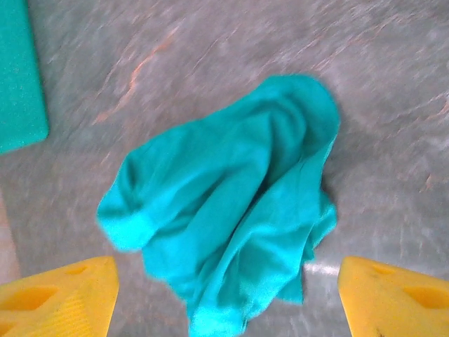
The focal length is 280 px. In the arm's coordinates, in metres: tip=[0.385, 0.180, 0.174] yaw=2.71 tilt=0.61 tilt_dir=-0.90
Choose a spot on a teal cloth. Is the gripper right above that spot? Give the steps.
Teal cloth: at (220, 201)
Where the gripper would land: (312, 192)
Error right in the picture ≈ -0.066 m
Error up in the picture ≈ -0.015 m
Picture right, in the arm's axes = (cos(yaw), sin(yaw)) = (cos(2.71), sin(2.71)) = (-0.908, 0.418)
Picture up, in the arm's axes = (-sin(yaw), cos(yaw)) = (-0.418, -0.908)
Move = error right · picture right + error up · picture up = -0.066 · (-0.908, 0.418) + (-0.015) · (-0.418, -0.908) = (0.066, -0.014) m
Target = tip + move = (0.385, 0.180) + (0.066, -0.014) = (0.451, 0.166) m
Distance to move = √(0.066² + (-0.014)²) = 0.067 m
Lined up (within 0.02 m)? 0.067 ≥ 0.02, so no
